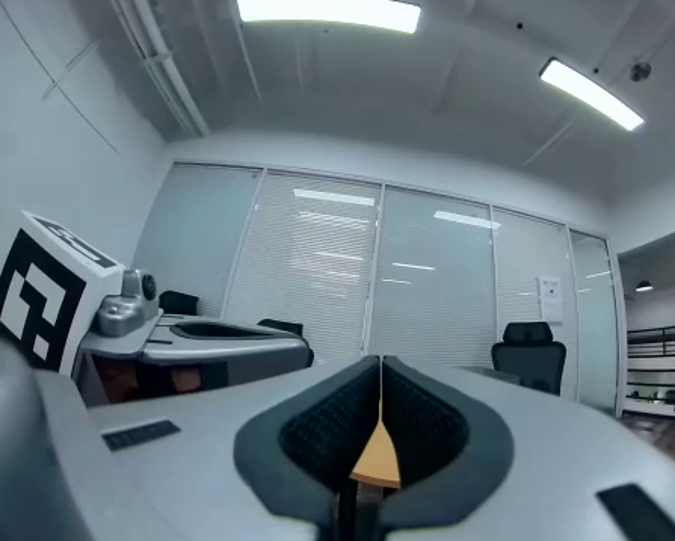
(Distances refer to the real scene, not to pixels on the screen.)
* **Distance (the spot at x=384, y=292, the spot at x=429, y=302):** 1.2 feet.
* **nearest to cam (the spot at x=391, y=111|the spot at x=405, y=248):** The spot at x=405, y=248.
* **the spot at x=465, y=189 depth from viewpoint:** 6.1 feet.
* **viewer distance to the spot at x=384, y=292:** 5.6 feet.
* **the spot at x=429, y=302 depth:** 5.5 feet.
* **true distance the spot at x=405, y=248 to the spot at x=471, y=85:** 6.5 feet.
* **true distance the spot at x=465, y=189 to the spot at x=473, y=159:** 1.5 feet.
* **the spot at x=471, y=85 range from camera:** 5.5 feet.
